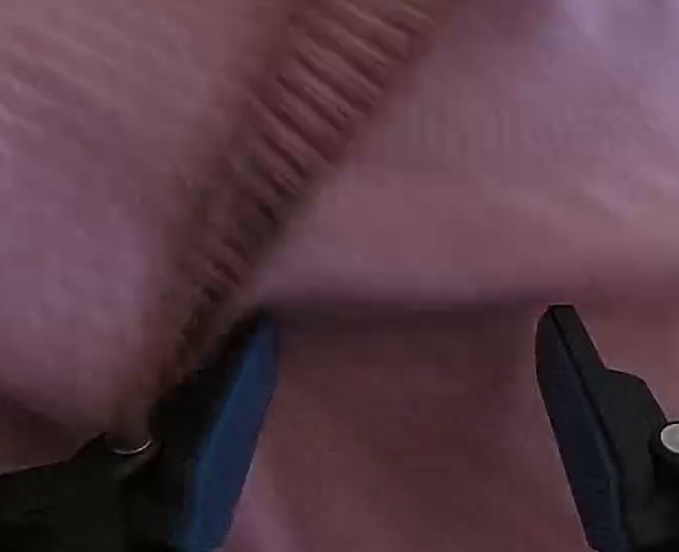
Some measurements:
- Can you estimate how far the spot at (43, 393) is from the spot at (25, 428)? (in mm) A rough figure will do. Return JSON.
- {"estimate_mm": 11}
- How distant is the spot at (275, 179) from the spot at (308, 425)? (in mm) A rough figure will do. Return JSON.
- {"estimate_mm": 49}
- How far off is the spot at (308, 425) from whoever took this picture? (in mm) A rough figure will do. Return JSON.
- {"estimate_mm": 123}
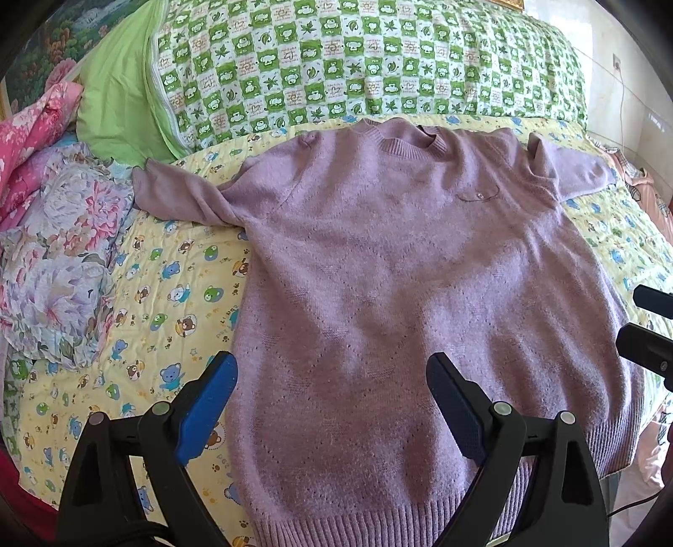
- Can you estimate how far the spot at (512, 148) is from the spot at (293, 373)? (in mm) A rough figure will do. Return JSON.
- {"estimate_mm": 495}
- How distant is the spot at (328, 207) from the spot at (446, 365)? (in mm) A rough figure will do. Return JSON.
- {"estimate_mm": 274}
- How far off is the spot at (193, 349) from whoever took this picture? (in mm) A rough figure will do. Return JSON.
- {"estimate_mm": 249}
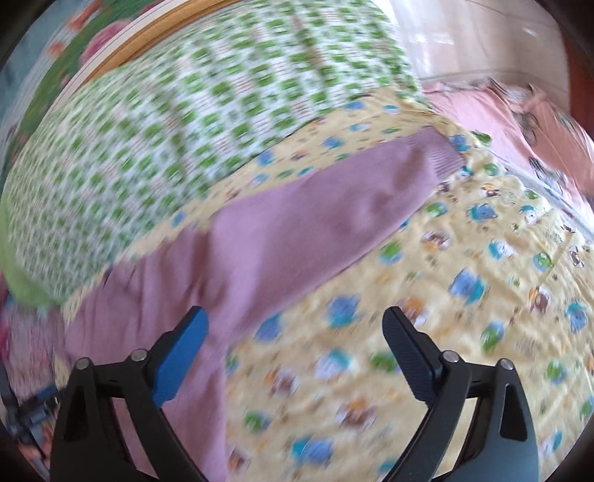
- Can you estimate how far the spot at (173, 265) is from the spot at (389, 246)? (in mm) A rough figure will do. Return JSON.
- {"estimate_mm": 271}
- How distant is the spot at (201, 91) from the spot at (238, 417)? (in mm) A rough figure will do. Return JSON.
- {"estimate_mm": 478}
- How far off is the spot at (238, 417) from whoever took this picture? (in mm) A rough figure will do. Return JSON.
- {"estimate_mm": 166}
